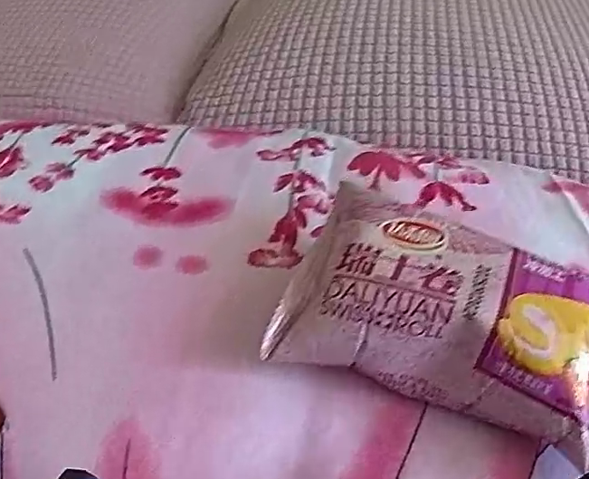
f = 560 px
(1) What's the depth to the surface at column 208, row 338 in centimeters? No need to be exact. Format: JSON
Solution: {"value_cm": 16}
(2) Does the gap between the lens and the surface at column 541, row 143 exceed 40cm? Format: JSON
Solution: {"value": false}
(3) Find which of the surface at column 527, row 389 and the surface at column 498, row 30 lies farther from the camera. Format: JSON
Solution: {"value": "surface at column 498, row 30"}
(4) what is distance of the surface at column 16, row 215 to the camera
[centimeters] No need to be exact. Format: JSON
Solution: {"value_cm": 20}
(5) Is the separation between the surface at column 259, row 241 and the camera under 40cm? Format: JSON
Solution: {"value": true}
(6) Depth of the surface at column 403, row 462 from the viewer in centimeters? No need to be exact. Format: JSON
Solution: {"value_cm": 14}
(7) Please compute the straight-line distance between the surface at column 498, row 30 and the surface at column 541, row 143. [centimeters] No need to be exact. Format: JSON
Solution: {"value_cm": 10}
